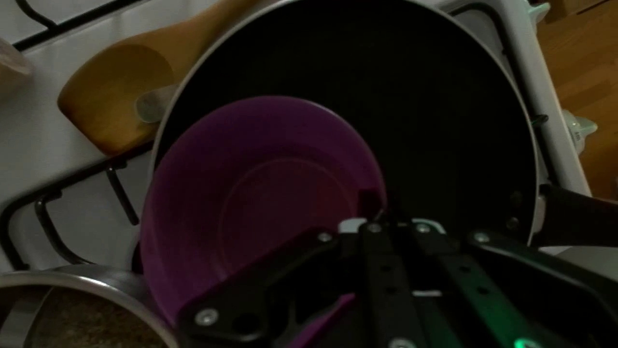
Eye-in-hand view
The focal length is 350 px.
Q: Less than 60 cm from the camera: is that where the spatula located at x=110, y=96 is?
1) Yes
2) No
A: 1) Yes
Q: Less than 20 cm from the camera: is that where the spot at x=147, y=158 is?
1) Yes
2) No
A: 2) No
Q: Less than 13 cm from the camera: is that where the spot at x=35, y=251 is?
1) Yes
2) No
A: 2) No
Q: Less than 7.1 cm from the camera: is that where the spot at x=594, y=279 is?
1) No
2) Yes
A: 1) No
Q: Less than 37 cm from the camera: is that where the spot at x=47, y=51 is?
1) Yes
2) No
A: 1) Yes
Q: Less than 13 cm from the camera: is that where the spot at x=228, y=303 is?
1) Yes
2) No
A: 1) Yes
